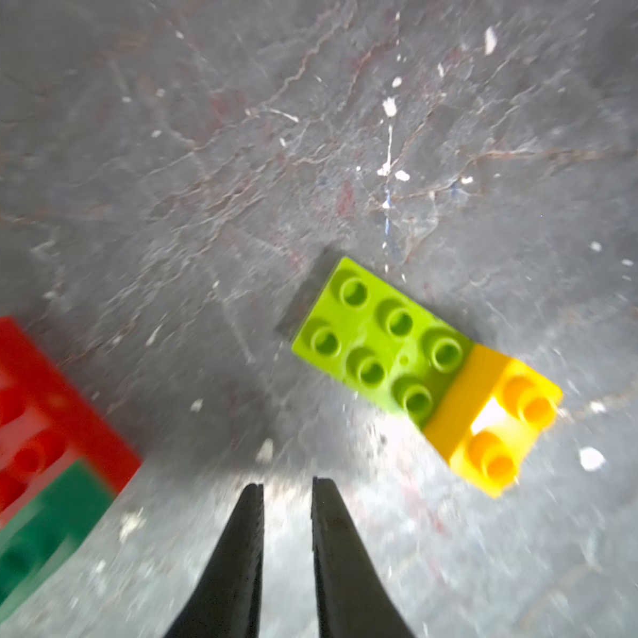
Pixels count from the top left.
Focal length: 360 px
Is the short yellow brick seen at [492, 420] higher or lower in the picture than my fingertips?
higher
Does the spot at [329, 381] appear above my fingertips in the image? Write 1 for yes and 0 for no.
1
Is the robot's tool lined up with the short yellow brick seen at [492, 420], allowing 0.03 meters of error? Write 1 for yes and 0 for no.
0
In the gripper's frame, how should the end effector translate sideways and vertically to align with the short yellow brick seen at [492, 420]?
0.052 meters to the right, then 0.023 meters up
